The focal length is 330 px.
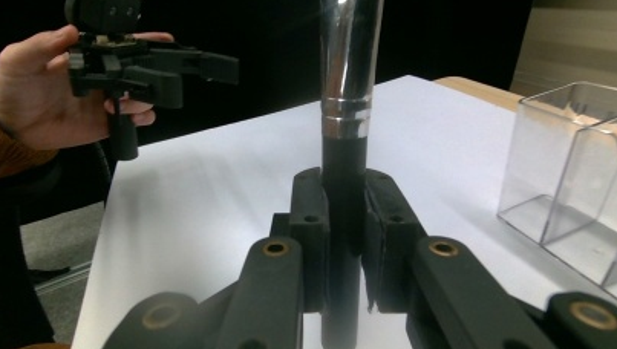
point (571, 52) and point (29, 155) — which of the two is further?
point (571, 52)

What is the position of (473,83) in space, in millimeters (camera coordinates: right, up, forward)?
(295, 162, 587)

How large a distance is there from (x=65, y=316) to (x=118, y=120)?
113.2cm

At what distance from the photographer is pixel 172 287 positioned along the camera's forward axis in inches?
10.12

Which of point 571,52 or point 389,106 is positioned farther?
point 571,52

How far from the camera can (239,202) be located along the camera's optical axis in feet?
1.11

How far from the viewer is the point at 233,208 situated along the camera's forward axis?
1.087ft

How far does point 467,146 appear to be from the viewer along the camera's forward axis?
367 mm

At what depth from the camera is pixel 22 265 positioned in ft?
1.24

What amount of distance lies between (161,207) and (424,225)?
10.39 inches

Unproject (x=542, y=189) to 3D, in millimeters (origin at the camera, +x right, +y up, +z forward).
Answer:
(158, -10, 222)

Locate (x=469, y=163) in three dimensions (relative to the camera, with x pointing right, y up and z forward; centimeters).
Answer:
(16.6, 1.2, 34.1)

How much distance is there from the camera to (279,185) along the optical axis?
1.164 ft

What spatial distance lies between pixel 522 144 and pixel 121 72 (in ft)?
0.92

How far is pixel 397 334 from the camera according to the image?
0.20 meters

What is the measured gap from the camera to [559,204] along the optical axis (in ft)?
0.70

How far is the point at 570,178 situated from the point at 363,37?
203 mm

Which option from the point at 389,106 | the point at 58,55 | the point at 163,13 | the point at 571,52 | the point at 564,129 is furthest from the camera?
the point at 571,52

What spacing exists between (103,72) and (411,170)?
0.28 m

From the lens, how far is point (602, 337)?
4.5 cm

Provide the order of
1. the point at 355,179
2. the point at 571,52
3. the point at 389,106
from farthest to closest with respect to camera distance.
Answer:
1. the point at 571,52
2. the point at 389,106
3. the point at 355,179

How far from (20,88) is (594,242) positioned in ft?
1.37
